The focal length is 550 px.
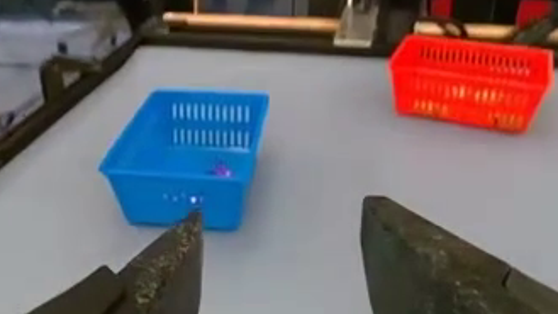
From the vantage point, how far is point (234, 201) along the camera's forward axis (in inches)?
15.78

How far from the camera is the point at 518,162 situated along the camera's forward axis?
517 millimetres

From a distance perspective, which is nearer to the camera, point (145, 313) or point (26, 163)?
point (145, 313)

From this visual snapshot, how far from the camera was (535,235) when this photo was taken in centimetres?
42.8

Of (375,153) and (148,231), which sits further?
(375,153)

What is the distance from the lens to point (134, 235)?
16.46 inches

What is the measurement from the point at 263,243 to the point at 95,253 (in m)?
0.125

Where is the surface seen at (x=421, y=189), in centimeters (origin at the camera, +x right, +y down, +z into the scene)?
(11.7, 2.6, 47.7)

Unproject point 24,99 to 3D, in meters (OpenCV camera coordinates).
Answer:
(-1.254, -0.282, 2.573)

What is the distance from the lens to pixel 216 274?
1.257 ft

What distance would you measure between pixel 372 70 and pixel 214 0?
108.07 inches

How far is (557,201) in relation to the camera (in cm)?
46.5

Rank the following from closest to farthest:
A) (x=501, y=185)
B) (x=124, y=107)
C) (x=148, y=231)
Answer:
(x=148, y=231)
(x=501, y=185)
(x=124, y=107)

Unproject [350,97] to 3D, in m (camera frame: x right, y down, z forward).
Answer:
(0.079, -0.068, 0.635)

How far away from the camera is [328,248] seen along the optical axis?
0.409 meters

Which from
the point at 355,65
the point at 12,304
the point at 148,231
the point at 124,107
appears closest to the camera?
the point at 12,304

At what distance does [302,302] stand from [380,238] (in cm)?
27.9

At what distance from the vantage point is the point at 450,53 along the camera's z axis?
0.627 metres

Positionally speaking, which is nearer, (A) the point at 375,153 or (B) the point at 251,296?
(B) the point at 251,296

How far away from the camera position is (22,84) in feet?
8.989

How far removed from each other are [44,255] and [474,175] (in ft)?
1.182

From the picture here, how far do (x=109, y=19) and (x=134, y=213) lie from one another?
2.999 meters

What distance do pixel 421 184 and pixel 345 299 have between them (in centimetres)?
15.7
